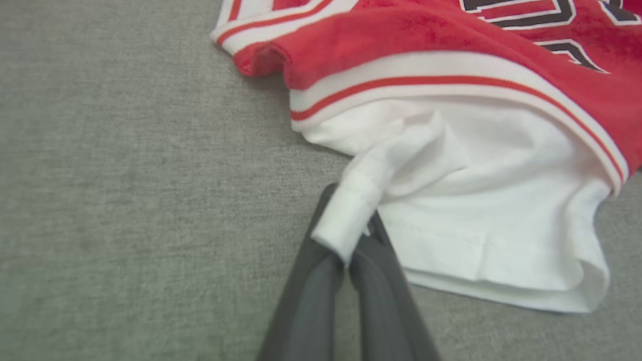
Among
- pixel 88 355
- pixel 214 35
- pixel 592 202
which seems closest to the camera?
pixel 88 355

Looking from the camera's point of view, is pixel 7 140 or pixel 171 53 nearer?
pixel 7 140

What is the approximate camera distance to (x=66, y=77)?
0.442ft

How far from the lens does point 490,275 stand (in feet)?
0.35

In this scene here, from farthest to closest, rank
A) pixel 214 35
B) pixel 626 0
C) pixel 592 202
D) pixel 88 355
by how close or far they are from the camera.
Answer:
pixel 626 0 → pixel 214 35 → pixel 592 202 → pixel 88 355

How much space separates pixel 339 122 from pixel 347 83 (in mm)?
15

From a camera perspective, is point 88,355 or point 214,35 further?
point 214,35

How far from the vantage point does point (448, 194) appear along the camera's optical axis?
11.8cm

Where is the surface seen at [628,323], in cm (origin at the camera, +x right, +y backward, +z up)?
(11.1, -10.5, -5.2)

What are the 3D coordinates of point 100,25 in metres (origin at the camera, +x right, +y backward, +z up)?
(-0.100, -0.154, 0.071)

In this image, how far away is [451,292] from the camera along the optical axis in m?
0.11

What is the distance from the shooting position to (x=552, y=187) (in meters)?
0.12

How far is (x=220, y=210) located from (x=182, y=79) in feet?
0.21

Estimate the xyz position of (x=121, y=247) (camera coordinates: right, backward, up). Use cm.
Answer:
(-5.9, -10.2, -2.0)

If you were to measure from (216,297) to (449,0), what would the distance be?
0.644 ft

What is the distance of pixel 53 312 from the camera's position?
92mm

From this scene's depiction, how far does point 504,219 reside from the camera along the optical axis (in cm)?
11.6

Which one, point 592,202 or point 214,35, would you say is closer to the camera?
point 592,202

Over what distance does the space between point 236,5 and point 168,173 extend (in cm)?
8.7

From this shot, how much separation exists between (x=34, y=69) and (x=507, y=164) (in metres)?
0.19

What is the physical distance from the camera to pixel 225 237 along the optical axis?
0.350ft

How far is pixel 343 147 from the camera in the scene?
124mm

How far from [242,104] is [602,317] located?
0.16 metres
